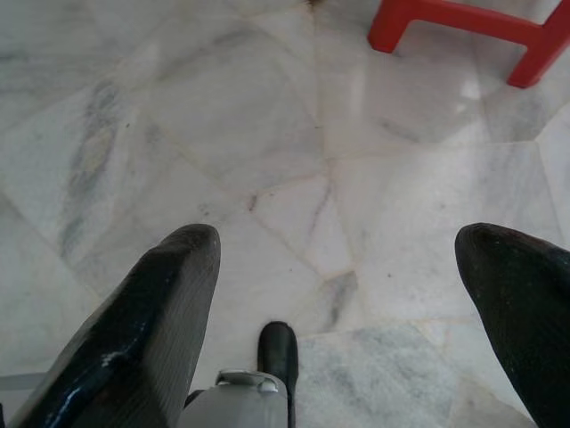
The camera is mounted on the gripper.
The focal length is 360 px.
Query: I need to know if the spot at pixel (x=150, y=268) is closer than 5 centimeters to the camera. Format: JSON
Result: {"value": false}
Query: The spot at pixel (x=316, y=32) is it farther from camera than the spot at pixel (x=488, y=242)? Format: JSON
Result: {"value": true}
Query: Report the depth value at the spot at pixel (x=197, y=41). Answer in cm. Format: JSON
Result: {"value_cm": 83.0}
